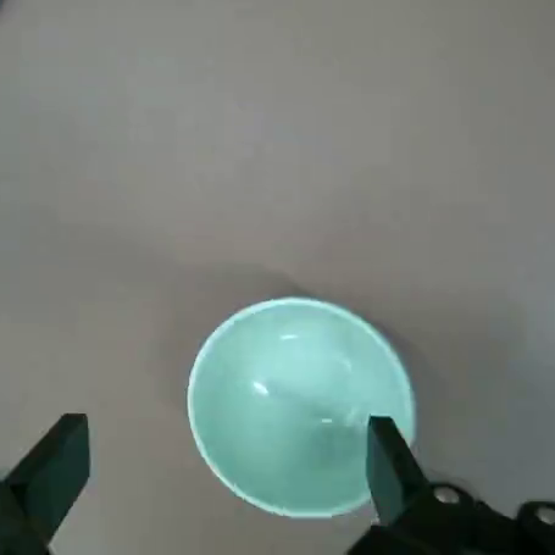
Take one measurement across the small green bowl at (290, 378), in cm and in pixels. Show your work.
True span ≈ 12.3 cm
Edge pixels: (233, 492), (361, 320)
Span in pixels = √((361 − 233)² + (492 − 320)²) = 214 px
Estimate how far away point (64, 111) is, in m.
0.329
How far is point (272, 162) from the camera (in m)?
0.306
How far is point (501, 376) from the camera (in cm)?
29.0
